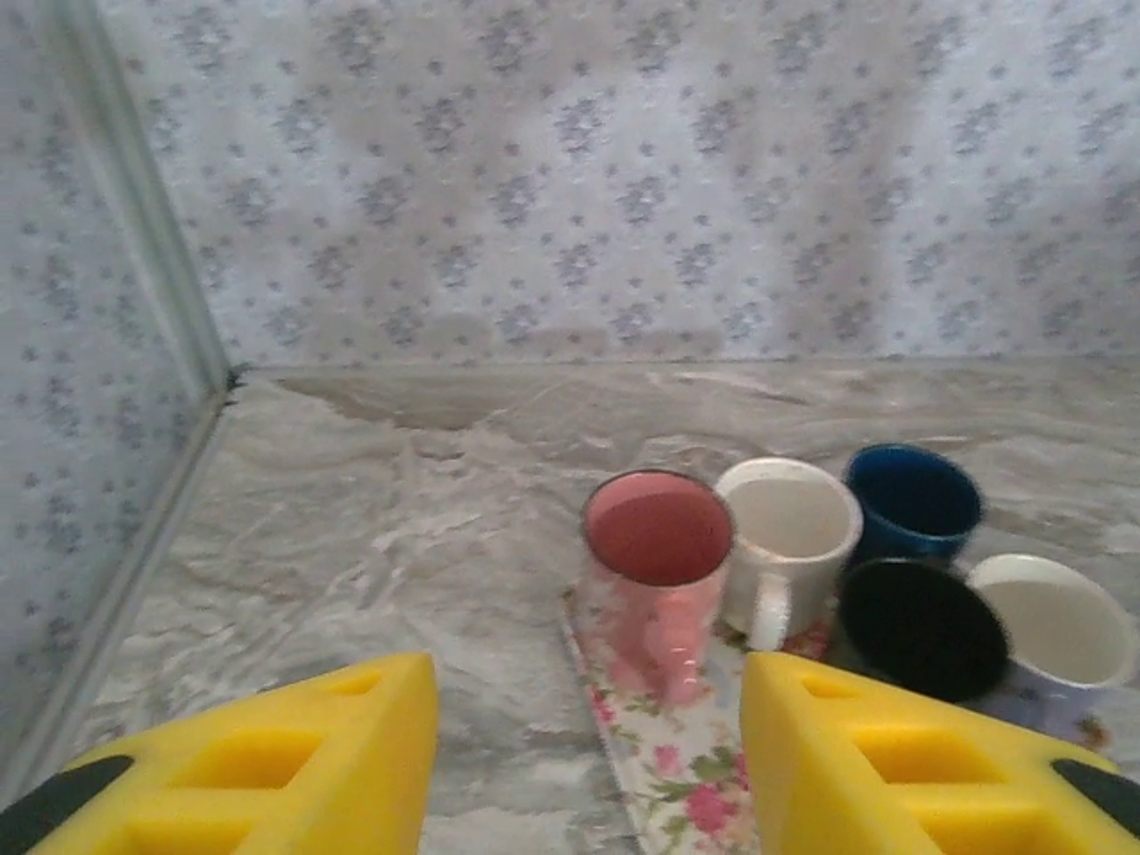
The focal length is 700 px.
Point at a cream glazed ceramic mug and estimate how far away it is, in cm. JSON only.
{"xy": [797, 517], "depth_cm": 47.6}
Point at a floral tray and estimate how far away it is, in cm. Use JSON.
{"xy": [674, 757], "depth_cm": 41.1}
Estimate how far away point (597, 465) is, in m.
0.603
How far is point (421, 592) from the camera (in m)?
0.501
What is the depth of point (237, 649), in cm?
46.3
